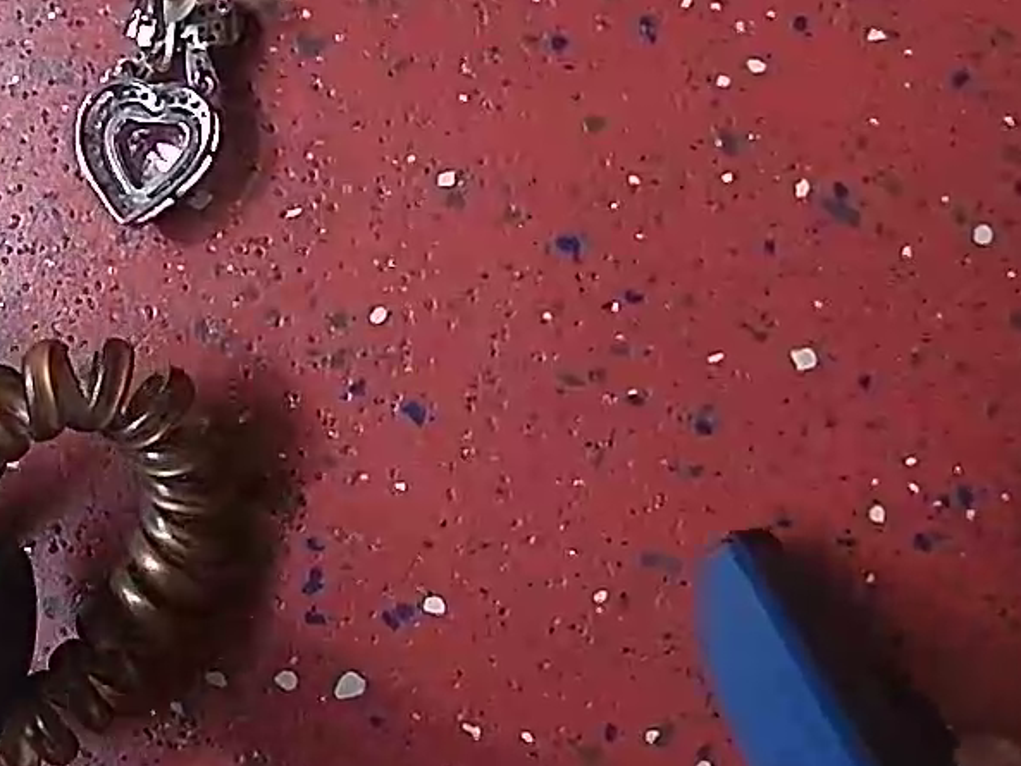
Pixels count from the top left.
width of the heart pendant at column 147, row 143 in scene - 1.8 cm
